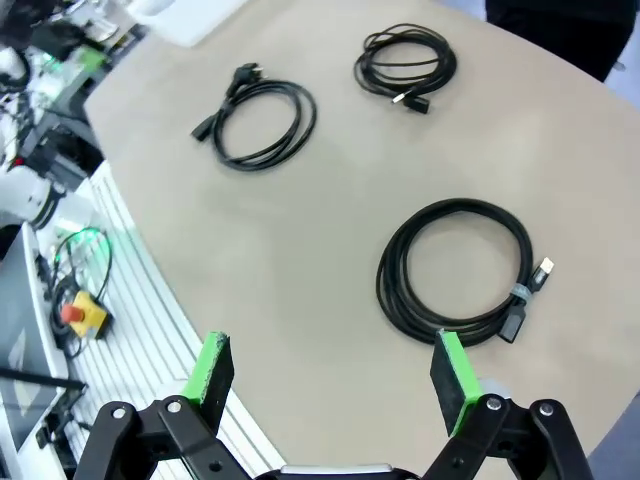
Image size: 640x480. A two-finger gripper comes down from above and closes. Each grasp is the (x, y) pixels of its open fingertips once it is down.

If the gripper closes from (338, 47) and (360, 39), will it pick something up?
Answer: No

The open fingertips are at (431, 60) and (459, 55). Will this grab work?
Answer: Yes

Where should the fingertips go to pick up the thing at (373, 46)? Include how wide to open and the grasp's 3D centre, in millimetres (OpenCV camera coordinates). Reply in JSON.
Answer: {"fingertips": [[427, 61], [458, 50]], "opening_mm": 50, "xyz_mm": [166, -261, 428]}

